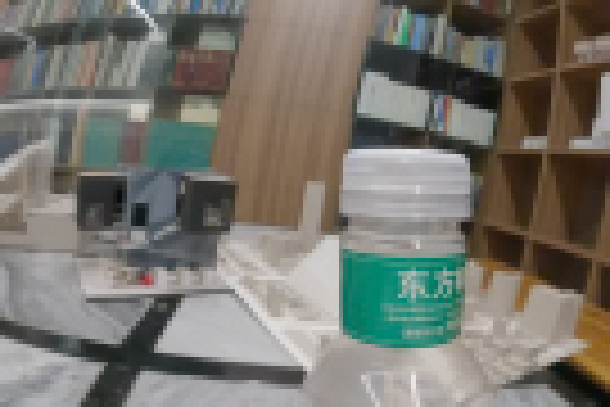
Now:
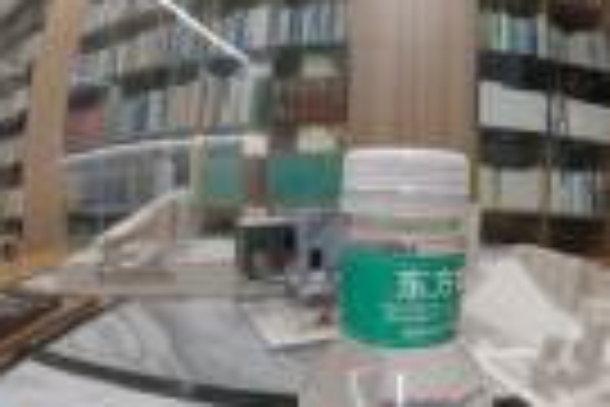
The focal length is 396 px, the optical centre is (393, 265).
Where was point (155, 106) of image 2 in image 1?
[57, 61]
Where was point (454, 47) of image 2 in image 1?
[346, 34]
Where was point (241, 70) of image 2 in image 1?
[145, 34]
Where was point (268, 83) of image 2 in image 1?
[161, 50]
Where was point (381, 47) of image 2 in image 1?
[275, 26]
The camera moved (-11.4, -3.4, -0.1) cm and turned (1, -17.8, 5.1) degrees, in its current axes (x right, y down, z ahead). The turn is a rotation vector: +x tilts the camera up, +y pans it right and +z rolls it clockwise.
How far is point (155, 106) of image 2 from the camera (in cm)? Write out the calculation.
In image 1: (57, 61)
Lens distortion: too large to triangulate
Depth by eye ~ 211.0 cm
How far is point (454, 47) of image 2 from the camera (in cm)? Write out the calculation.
In image 1: (346, 34)
Lens distortion: too large to triangulate
Depth by eye ~ 209.5 cm
